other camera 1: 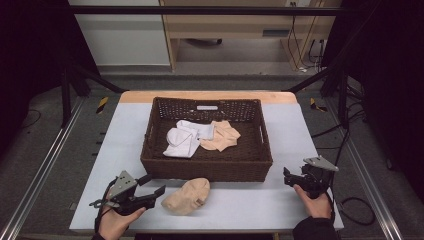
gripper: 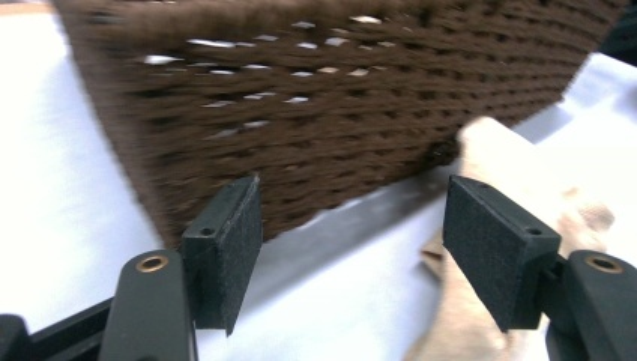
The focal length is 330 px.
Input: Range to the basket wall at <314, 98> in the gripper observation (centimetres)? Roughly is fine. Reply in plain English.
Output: That's 13 centimeters.
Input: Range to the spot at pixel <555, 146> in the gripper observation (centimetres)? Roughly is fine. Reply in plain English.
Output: The depth is 28 centimeters.
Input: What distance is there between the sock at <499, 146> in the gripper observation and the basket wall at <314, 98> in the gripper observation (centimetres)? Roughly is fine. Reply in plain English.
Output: I'd say 13 centimeters.
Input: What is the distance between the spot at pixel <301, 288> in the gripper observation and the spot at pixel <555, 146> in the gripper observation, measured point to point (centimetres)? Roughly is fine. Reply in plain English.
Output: Estimated: 26 centimeters.
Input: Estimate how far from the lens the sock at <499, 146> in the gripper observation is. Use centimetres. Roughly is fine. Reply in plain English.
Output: The sock at <499, 146> in the gripper observation sits about 19 centimeters away.
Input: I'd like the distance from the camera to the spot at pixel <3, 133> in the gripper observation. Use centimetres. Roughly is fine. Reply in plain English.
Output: It's 21 centimeters away.
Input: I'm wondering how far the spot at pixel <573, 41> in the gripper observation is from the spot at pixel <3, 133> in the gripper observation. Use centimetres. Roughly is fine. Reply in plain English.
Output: It comes to 40 centimeters.
